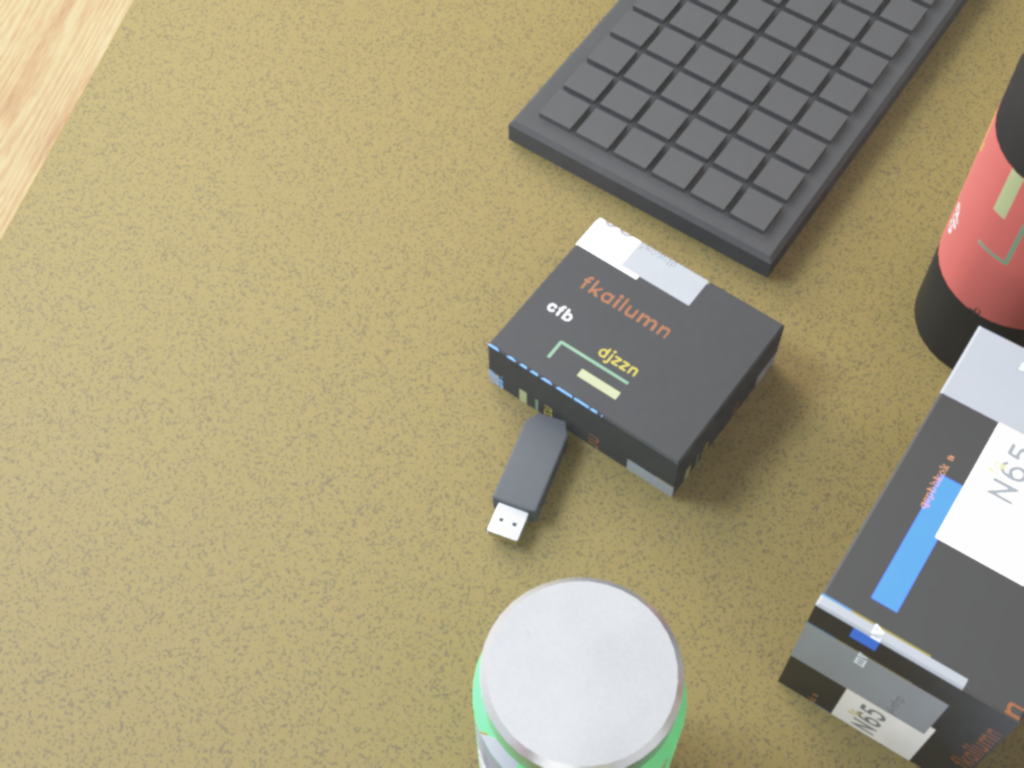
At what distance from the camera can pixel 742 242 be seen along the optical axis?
58.3 cm

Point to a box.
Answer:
(634, 354)

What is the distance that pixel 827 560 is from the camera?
52.8cm

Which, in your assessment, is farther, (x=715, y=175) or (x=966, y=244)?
(x=715, y=175)

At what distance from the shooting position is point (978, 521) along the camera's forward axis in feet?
1.484

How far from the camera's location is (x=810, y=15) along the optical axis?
641 mm

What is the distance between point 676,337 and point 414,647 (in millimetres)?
152

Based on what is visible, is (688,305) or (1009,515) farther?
(688,305)

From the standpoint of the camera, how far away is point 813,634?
457mm

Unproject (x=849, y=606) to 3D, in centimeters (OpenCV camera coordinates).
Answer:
(10.4, 6.8, 43.8)

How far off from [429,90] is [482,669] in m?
0.325

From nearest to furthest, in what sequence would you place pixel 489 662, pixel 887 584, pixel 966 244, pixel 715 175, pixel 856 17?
1. pixel 489 662
2. pixel 887 584
3. pixel 966 244
4. pixel 715 175
5. pixel 856 17

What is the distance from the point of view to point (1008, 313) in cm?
52.4

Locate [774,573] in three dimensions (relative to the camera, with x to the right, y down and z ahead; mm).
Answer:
(97, 70, 526)

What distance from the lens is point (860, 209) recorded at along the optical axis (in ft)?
1.995

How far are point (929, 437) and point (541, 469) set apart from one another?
0.144 metres

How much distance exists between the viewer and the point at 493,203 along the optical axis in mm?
611

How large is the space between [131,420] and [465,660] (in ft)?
0.542
